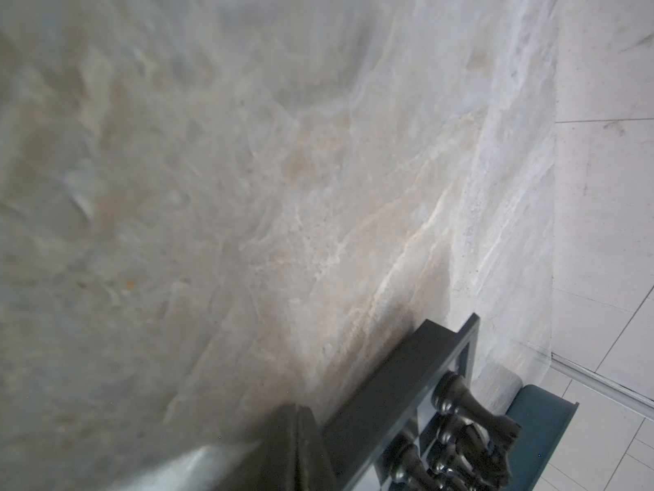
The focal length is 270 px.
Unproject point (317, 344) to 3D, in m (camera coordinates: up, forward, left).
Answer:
(-0.031, 0.089, 0.004)

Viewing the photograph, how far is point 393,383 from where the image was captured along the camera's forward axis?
11.0 centimetres

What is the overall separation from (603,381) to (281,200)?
39.45 inches

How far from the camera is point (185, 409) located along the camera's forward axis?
0.061m

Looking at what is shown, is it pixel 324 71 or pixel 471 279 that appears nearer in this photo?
pixel 324 71

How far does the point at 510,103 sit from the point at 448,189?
0.047 meters

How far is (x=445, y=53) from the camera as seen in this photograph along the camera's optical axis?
0.093 metres

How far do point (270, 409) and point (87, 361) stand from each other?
53mm

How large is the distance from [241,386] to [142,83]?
0.223ft

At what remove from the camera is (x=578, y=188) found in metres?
0.276

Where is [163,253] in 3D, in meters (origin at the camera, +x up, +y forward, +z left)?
(-0.001, 0.051, 0.033)

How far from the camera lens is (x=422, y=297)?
0.132m

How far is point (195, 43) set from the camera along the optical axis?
0.152 feet

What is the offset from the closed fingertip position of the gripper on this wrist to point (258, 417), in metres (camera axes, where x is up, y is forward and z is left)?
(0.007, -0.011, 0.007)

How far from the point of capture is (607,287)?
40.1 centimetres

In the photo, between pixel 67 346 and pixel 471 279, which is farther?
pixel 471 279

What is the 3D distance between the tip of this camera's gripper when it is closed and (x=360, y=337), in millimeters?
38

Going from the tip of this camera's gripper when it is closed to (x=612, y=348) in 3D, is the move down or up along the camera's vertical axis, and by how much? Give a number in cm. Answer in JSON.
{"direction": "down", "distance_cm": 12.1}

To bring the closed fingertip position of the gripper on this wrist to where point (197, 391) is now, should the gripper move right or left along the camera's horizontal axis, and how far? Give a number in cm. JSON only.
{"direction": "left", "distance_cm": 1.8}

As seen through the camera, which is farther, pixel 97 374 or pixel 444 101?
pixel 444 101

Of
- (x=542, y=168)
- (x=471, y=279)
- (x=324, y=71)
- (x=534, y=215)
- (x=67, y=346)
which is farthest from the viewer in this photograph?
(x=534, y=215)

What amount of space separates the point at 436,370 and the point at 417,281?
0.034 metres

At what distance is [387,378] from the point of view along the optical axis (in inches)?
4.44

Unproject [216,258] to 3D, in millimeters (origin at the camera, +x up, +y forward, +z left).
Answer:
(-3, 58, 25)

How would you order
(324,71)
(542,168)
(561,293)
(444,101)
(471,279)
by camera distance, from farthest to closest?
(561,293)
(542,168)
(471,279)
(444,101)
(324,71)

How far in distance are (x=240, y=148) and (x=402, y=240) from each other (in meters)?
0.071

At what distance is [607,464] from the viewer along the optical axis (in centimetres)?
69.5
